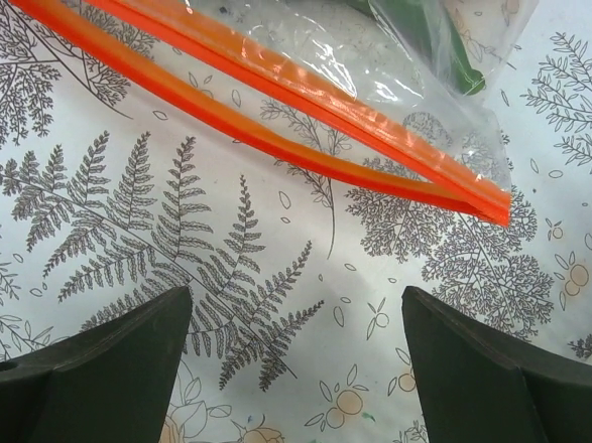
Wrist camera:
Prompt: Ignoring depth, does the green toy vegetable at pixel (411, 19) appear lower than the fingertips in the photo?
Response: no

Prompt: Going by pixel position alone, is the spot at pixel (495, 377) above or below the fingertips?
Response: below

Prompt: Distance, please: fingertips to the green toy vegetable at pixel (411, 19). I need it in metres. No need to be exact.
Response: 0.14

